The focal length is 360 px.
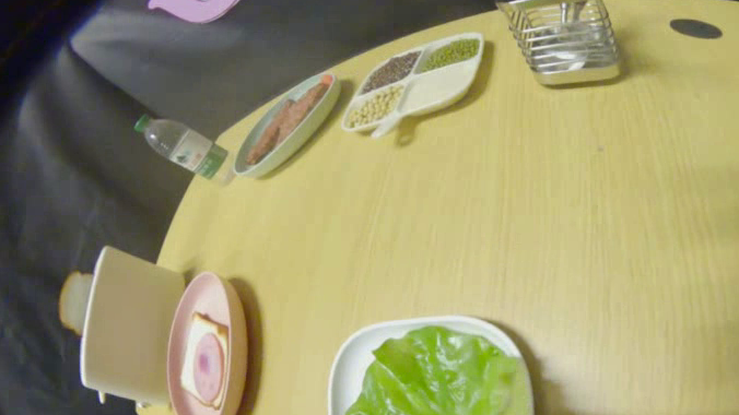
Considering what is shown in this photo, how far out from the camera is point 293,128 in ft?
1.64

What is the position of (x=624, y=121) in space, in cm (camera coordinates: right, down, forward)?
(17.1, -8.4, 20.7)

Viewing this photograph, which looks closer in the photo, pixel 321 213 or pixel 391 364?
pixel 391 364

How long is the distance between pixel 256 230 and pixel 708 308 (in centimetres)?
46.2

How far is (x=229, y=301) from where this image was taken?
34.9cm

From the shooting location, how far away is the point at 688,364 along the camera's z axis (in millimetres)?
105

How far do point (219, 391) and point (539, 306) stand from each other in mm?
340

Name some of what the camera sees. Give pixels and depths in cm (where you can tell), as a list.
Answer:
- plastic bottle (183,144)
- cream toaster (121,320)
- white tray (345,374): 23.2 cm
- divided tray (437,91): 33.8 cm
- oval dish (312,107)
- pink plate (231,315): 33.6 cm

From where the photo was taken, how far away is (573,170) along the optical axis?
0.21 m

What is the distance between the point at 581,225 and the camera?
185mm

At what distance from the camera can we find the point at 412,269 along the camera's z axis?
250 mm

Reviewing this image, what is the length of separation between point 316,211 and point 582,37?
304 millimetres

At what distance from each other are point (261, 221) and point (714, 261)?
459 mm

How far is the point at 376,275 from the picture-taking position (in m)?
0.27

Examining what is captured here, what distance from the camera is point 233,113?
3.024 ft

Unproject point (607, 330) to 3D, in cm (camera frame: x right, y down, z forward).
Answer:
(12.0, 7.0, 14.3)

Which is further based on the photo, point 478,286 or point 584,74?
point 584,74

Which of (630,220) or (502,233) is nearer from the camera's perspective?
(630,220)
